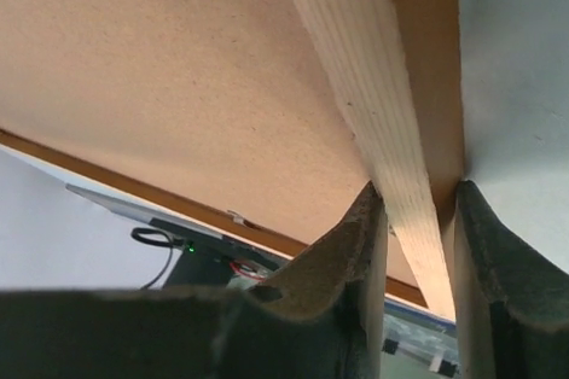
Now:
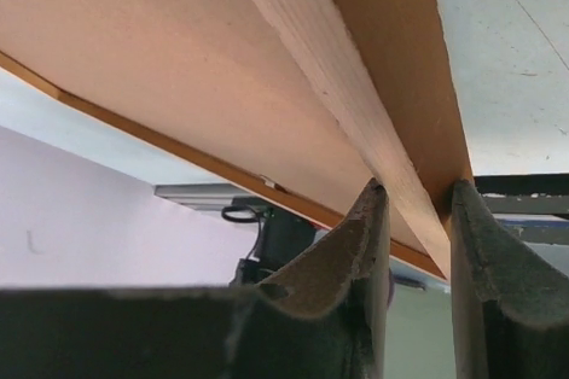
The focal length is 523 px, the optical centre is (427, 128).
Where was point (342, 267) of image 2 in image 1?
on the gripper
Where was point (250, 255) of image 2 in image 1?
[153, 283]
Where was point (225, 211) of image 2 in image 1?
[137, 231]
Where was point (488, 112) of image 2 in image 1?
hidden
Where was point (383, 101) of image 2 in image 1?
moved
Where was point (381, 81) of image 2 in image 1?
moved
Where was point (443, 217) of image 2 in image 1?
on the gripper
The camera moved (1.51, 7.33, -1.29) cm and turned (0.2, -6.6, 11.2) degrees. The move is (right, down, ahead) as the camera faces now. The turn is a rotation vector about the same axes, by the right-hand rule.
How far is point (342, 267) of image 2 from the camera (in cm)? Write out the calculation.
In image 1: it moves with the camera, so can't triangulate
Depth ≈ 8.4 cm
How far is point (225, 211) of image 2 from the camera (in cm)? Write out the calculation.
In image 1: (137, 231)
Lens distortion: small
Without the rotation = (137, 231) rotated by (-0.2, 6.6, -11.2) degrees = (235, 273)
Disparity in y = 273 - 211 = 62 px
Pixels from centre = 273 - 128 = 145 px
Depth = (focal length · move down - pixels from centre · move ahead) / disparity = (523 · 7.33 - 145 · (-1.29)) / 62 = (3833.59 - (-187.05)) / 62 = 4020.64 / 62 = 64.8 cm
